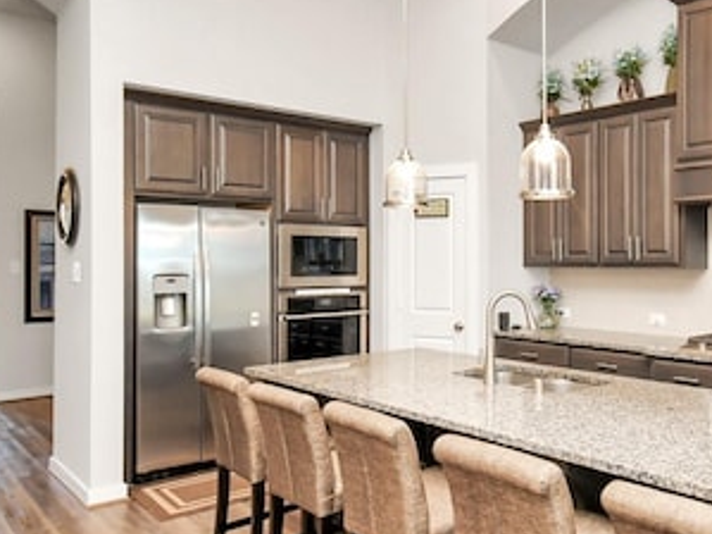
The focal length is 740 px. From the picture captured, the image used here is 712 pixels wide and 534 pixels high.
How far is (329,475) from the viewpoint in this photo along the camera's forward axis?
2.65 metres

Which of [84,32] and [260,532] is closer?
[260,532]

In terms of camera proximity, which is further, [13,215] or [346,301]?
[13,215]

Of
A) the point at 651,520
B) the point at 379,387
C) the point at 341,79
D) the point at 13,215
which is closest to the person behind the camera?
the point at 651,520

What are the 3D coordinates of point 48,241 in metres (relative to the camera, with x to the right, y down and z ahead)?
(-3.10, -0.26, 8.53)

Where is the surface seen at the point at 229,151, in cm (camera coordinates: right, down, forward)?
(-82, -79, 532)

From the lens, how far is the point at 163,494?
478cm

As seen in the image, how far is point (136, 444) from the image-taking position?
16.3 feet

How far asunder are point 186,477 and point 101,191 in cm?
187

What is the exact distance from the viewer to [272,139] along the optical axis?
5516 mm

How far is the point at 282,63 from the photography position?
5.38m

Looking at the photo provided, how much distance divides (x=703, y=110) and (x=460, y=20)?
7.13ft

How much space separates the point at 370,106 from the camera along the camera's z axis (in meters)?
5.77

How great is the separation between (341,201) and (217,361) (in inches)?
59.5

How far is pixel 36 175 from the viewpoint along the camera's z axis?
8.46 meters

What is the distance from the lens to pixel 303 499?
2.69m

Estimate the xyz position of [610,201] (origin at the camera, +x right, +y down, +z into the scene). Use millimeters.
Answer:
(1647, -425, 4586)

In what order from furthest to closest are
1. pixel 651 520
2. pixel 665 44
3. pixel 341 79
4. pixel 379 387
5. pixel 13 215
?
pixel 13 215, pixel 341 79, pixel 665 44, pixel 379 387, pixel 651 520

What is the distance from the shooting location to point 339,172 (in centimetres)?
583

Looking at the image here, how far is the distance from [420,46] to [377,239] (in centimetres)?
153

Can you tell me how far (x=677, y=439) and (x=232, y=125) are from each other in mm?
4088

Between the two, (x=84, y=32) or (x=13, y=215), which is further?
(x=13, y=215)

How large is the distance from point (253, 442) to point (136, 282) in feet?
7.42
